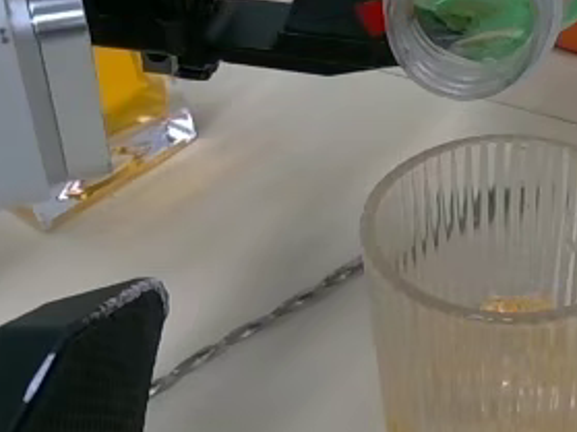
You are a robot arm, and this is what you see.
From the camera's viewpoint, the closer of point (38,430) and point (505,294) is point (38,430).
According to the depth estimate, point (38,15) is 14.6 cm from the camera.
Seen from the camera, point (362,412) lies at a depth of 25.8 cm.
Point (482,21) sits 18.5 cm from the camera.
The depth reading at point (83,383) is 7.6 cm.
